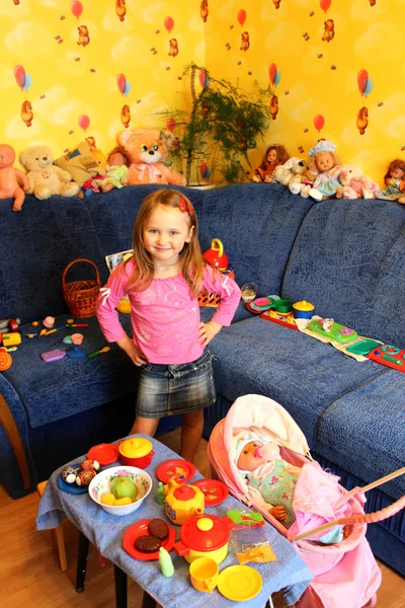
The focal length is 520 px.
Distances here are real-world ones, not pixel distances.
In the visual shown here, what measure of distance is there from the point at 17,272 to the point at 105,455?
3.94ft

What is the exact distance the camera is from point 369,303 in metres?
2.14

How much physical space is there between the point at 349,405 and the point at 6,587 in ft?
3.85

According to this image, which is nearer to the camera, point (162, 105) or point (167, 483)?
point (167, 483)

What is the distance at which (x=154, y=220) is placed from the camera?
60.2 inches

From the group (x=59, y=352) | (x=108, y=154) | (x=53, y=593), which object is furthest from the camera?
(x=108, y=154)

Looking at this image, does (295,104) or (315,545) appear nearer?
(315,545)

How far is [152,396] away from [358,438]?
2.22ft

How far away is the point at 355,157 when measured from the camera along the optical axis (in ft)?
8.30

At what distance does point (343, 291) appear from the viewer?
2232mm

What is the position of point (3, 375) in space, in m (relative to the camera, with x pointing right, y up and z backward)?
(-0.74, -0.27, -1.95)

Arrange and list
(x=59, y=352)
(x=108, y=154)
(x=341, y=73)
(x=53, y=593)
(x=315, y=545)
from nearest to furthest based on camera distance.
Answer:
(x=315, y=545), (x=53, y=593), (x=59, y=352), (x=341, y=73), (x=108, y=154)

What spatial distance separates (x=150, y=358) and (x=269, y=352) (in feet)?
1.73

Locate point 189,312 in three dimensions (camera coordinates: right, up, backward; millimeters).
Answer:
(-42, -28, -1723)

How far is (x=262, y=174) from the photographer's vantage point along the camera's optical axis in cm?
283

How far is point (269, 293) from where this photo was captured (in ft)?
8.41

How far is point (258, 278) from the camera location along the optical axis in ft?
8.52

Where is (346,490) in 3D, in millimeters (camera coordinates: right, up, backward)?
(406, -526, -1475)

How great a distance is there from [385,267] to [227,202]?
97 cm

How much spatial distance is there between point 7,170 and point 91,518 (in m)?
1.75

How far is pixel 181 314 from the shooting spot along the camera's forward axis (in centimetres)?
170

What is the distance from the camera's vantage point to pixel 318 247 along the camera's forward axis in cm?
237

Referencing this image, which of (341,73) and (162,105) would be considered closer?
(341,73)
